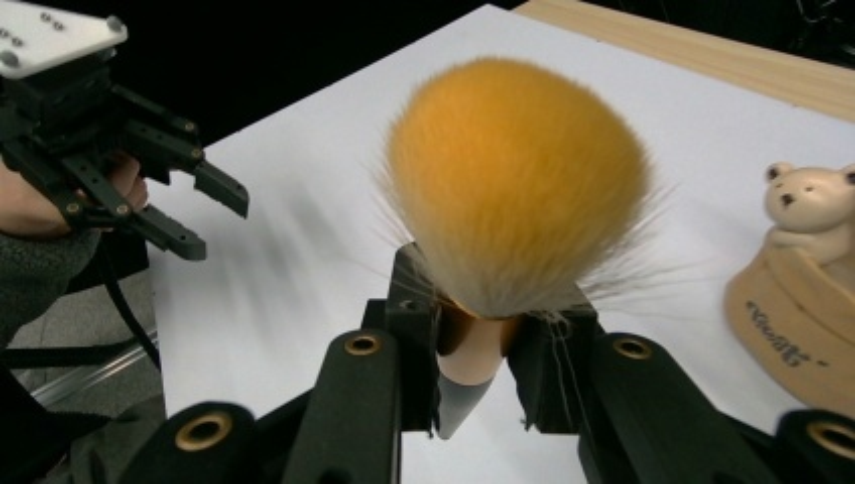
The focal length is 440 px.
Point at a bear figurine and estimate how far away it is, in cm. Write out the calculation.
Location: (809, 202)
Endpoints: (808, 252), (810, 168)
Size in pixels = √((810 − 808)² + (252 − 168)²) = 84 px
True size ≈ 3.3 cm
Distance from the camera = focal length × true size ÷ size in pixels = 440 × 3.3 ÷ 84 = 17.3 cm
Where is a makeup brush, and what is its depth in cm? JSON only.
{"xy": [517, 166], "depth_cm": 5.4}
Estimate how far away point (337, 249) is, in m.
0.354
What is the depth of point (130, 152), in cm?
29.2
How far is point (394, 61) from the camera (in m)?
0.554
